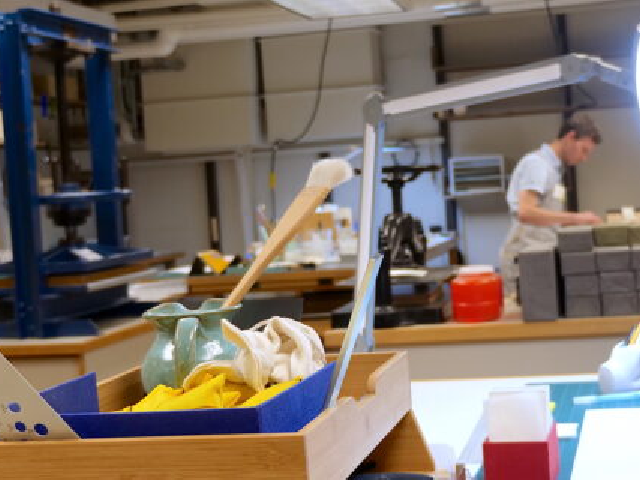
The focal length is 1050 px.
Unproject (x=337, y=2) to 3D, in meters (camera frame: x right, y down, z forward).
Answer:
(0.11, -1.40, 6.14)

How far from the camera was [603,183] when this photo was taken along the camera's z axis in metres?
9.80

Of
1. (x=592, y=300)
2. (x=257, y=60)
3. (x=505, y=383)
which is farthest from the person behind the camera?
(x=257, y=60)

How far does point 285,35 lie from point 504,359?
6.95m

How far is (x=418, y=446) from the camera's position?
140 centimetres

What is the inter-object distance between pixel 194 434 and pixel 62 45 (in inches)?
177

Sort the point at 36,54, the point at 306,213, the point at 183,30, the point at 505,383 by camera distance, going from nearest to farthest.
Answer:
1. the point at 306,213
2. the point at 505,383
3. the point at 36,54
4. the point at 183,30

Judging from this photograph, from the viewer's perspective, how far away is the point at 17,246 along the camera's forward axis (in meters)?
4.70

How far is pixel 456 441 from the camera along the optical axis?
205 centimetres

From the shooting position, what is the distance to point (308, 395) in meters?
1.10

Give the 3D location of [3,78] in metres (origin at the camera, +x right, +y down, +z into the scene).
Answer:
(-1.37, -0.71, 4.78)

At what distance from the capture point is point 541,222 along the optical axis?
5.37 metres

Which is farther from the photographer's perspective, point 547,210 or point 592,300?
point 547,210

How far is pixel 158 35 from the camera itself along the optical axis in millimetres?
8832

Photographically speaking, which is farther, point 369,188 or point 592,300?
point 592,300

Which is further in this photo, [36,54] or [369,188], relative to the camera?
[36,54]

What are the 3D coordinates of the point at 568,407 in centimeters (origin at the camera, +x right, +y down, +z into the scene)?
(55, 37, 229)

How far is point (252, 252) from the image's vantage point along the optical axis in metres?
7.53

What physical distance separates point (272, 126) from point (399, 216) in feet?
19.3

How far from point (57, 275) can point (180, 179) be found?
6206 mm

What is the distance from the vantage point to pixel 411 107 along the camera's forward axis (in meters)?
1.54

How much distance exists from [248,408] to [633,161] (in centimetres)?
927

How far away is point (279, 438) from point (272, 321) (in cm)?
35
